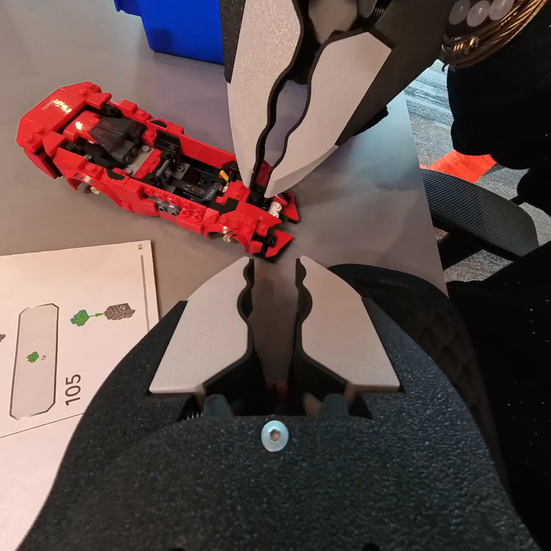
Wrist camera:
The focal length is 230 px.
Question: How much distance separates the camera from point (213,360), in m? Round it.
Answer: 0.07 meters.

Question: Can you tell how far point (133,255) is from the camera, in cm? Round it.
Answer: 15 centimeters.

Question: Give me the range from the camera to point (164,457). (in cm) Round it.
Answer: 5 centimeters.

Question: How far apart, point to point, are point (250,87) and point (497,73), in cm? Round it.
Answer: 19 centimeters.

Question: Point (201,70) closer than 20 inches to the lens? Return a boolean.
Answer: True

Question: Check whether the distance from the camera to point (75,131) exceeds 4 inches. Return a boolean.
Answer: True

